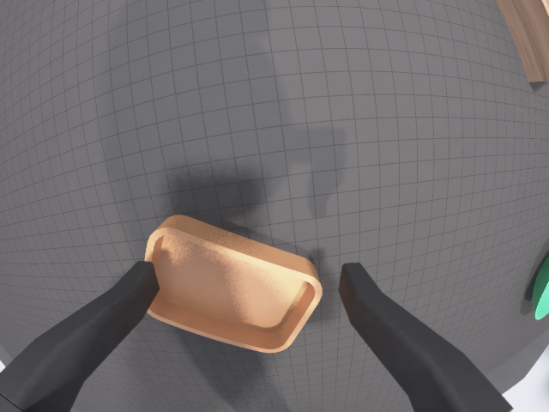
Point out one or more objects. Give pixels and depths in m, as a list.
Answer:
- tray [230, 286]: 0.149 m

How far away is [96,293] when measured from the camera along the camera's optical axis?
154mm

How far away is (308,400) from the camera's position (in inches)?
8.04

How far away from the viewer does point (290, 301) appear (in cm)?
15.4

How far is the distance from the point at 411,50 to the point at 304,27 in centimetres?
6.4

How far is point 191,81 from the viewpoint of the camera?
0.374 ft

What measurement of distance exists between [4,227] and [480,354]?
56.2 cm

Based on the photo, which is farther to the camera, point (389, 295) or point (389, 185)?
point (389, 295)

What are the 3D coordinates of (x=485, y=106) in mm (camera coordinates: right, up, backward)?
(146, 68, -120)

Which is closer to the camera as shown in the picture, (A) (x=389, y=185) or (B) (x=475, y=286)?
(A) (x=389, y=185)

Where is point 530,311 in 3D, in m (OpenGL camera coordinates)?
(0.369, -0.151, -0.201)

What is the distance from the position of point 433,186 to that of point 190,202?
0.15 metres

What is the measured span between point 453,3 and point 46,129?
0.941 ft

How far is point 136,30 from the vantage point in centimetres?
10.2

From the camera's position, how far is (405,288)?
16.1cm

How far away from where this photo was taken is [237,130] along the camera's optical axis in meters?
0.12

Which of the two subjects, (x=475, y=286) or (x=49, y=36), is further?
(x=475, y=286)

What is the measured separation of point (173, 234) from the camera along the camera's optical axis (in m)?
0.12
